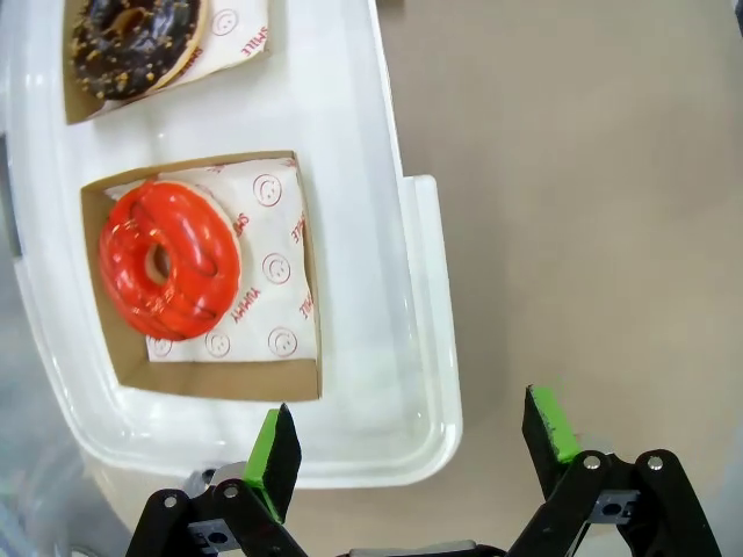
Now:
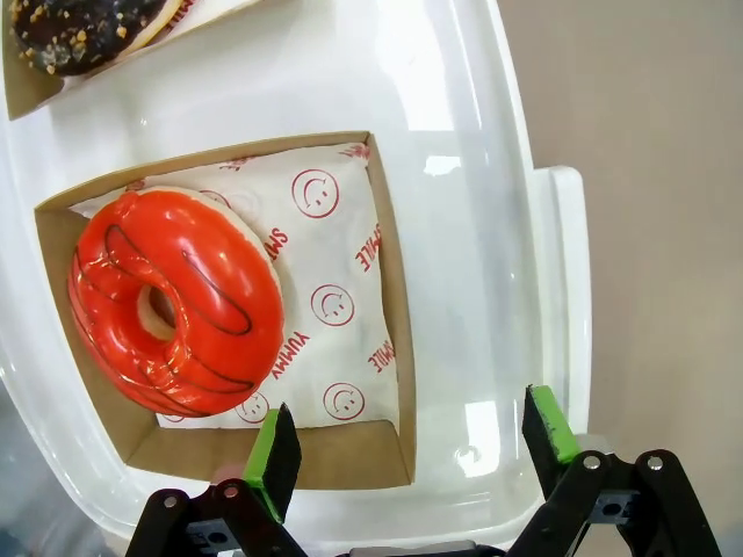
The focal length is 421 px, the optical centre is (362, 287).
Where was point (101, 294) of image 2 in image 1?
[122, 248]
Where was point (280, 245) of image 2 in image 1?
[244, 224]
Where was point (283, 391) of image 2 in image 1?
[241, 333]
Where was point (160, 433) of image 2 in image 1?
[149, 366]
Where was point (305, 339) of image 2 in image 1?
[258, 293]
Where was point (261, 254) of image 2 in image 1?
[229, 228]
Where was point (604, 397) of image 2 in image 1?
[490, 361]
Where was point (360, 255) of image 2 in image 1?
[294, 233]
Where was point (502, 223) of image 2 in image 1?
[393, 216]
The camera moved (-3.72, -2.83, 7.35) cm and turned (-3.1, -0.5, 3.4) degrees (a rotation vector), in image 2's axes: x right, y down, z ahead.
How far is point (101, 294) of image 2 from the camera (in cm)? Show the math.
Match in image 1: (122, 248)
Lens distortion: too large to triangulate
Depth by eye ≈ 14.1 cm
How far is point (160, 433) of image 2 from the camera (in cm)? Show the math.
Match in image 1: (149, 366)
Lens distortion: too large to triangulate
Depth by eye ≈ 19.1 cm
